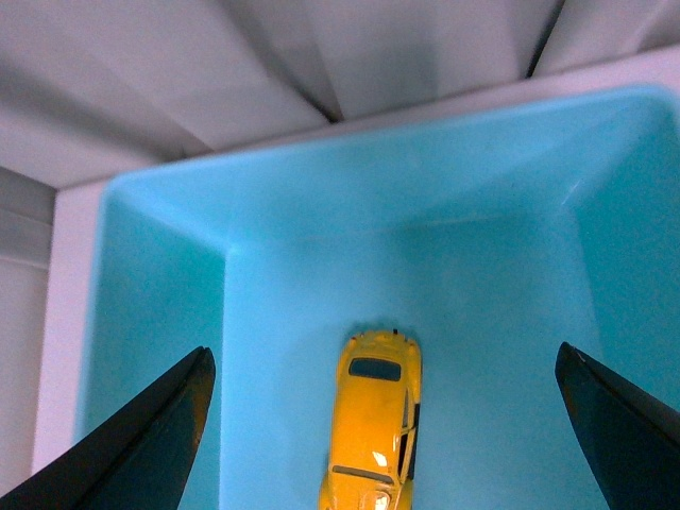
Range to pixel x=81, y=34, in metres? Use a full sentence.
In camera coordinates, pixel x=81, y=34 has a depth of 0.177 m.
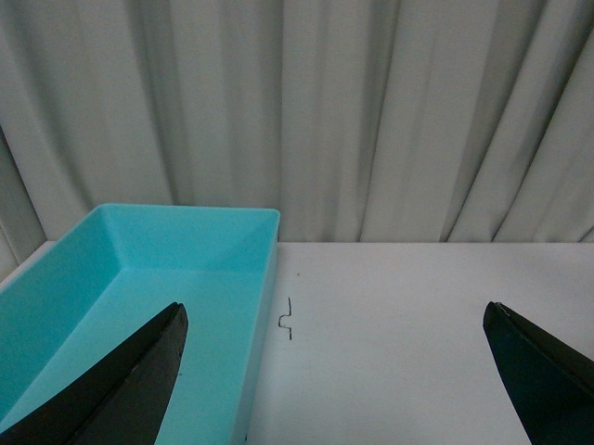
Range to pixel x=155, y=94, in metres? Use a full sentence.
In camera coordinates, pixel x=155, y=94 has a depth of 0.469 m.
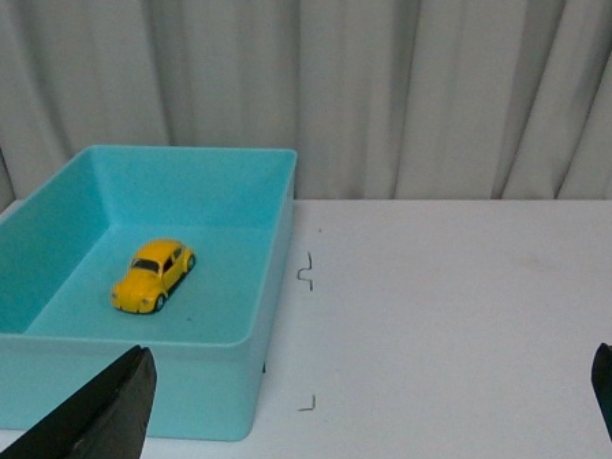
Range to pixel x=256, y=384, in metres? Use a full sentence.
In camera coordinates, pixel x=256, y=384 has a depth of 0.390 m.
